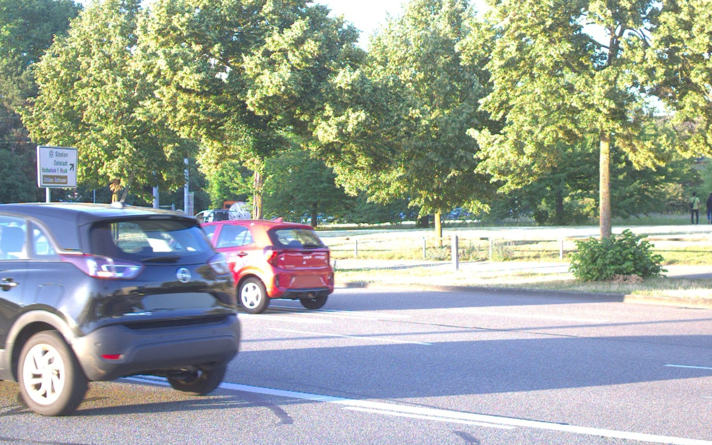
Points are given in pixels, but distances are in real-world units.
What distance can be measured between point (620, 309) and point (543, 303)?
1640 millimetres

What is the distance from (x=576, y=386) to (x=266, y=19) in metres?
22.2

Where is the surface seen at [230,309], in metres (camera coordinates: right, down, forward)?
(-0.92, 0.63, 9.47)

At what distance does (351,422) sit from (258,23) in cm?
2482

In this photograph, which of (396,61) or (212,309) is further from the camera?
(396,61)

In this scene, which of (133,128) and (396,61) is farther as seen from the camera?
(133,128)

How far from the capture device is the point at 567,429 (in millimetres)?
9445

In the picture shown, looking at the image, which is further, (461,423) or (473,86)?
(473,86)

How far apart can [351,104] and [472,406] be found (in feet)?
73.8

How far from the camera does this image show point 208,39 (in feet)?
106

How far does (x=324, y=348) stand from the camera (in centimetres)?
1483

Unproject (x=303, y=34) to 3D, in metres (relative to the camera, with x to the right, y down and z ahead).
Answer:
(-1.28, -4.59, 31.85)

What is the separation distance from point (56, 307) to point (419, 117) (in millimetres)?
24063

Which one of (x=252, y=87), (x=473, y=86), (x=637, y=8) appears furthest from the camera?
(x=473, y=86)

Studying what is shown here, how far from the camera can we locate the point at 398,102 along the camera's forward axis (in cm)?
3315

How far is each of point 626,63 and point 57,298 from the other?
60.5ft

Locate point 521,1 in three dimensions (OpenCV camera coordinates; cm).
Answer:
(321, -425, 2516)

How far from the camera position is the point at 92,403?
368 inches

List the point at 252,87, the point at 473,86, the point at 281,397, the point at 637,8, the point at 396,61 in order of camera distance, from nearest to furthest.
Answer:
the point at 281,397
the point at 637,8
the point at 252,87
the point at 396,61
the point at 473,86

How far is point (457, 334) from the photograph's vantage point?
17.1 m

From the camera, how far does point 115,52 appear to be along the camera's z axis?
43583 mm

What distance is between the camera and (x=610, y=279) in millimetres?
26634

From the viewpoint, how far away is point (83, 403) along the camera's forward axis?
9.40 metres
